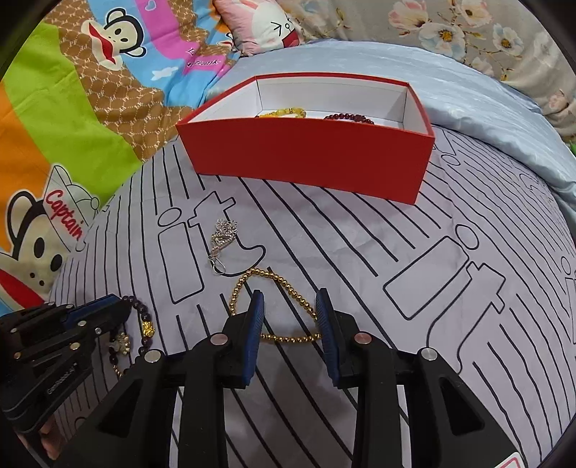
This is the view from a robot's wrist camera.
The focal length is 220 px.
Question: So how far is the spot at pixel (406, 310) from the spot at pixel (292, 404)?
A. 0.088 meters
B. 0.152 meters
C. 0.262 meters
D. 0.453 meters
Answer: A

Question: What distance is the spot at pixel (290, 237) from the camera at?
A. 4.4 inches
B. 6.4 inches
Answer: B

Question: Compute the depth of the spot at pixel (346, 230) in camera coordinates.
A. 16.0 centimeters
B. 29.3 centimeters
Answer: A

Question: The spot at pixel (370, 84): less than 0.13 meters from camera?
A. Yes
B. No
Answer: B

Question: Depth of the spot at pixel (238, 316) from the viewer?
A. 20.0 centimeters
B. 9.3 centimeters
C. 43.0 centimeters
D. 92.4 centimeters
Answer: B

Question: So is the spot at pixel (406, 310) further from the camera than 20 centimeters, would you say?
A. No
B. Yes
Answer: A

